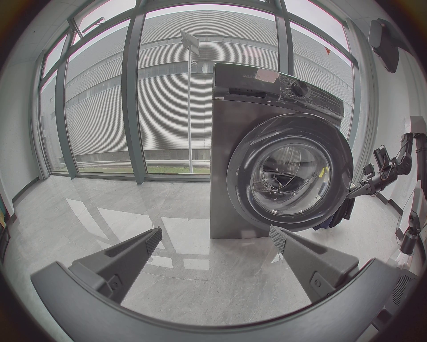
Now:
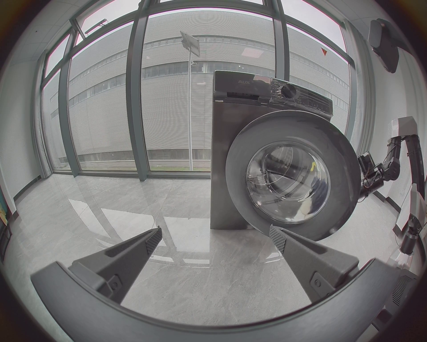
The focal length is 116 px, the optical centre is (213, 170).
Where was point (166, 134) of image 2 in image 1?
[163, 135]
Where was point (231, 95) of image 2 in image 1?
[234, 91]
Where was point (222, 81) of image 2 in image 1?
[224, 75]
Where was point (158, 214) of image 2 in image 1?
[155, 221]
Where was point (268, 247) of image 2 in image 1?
[271, 257]
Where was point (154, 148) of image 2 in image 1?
[154, 148]
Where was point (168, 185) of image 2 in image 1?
[166, 188]
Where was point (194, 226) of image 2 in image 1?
[193, 234]
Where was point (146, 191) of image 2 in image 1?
[143, 195]
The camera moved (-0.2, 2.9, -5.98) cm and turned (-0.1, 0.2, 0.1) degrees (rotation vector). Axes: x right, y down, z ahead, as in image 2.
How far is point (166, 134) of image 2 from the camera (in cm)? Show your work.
Same point in image 1: (163, 135)
Lens distortion: small
Corrected for the turn = (163, 135) rotated by (0.1, -0.2, -0.1) degrees = (162, 135)
Shift in x = 162 - 166 = -4 px, too small to triangulate
Depth by eye ≈ 116.1 cm
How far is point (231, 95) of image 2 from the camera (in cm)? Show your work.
Same point in image 1: (234, 91)
Lens distortion: too large to triangulate
Depth by eye ≈ 37.3 cm
